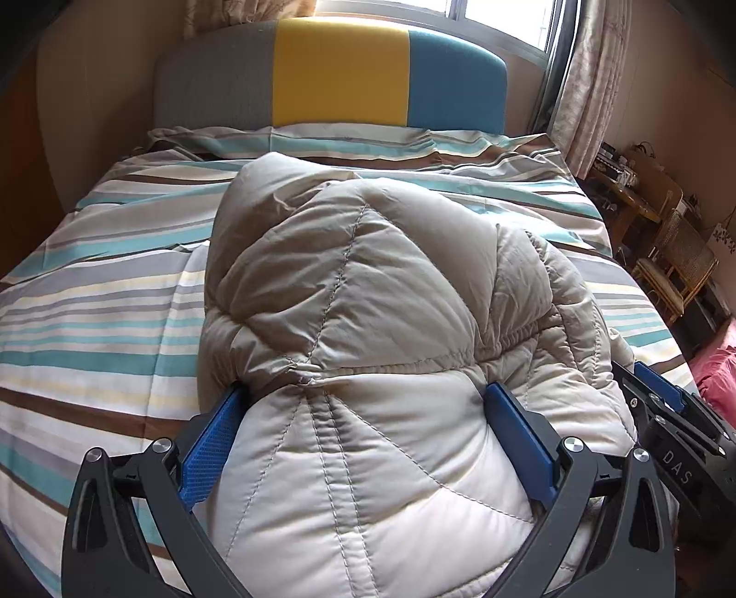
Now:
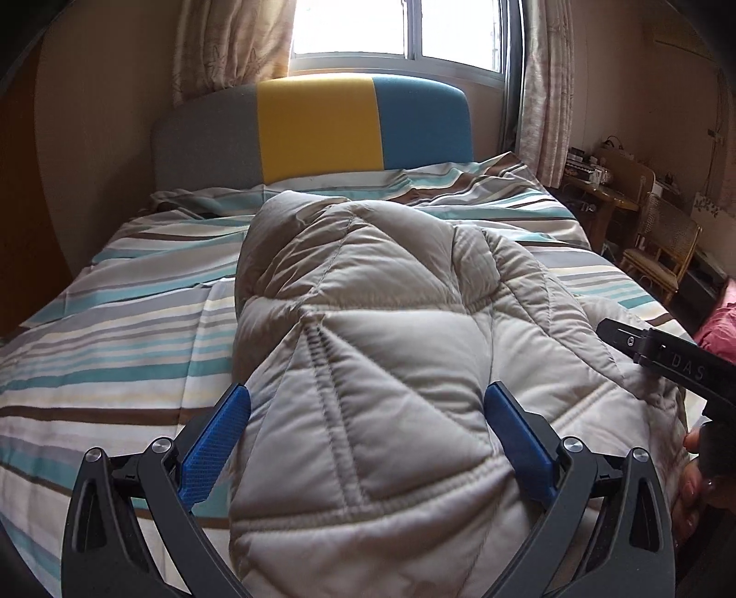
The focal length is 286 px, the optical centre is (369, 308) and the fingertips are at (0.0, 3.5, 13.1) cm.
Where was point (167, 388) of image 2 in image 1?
[132, 388]
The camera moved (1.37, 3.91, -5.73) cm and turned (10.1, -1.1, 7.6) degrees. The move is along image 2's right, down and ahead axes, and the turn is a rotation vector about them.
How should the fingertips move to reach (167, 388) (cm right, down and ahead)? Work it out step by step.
In image 1: (132, 388)
Lens distortion: too large to triangulate
Depth by eye ≈ 20.4 cm
Right of the camera ≈ -18.3 cm
Down from the camera ≈ 7.3 cm
Offset = (right, down, depth) - fingertips = (-18.3, 7.3, 20.4) - (0.0, 3.5, 13.1) = (-18.3, 3.8, 7.3) cm
Between the fingers? no
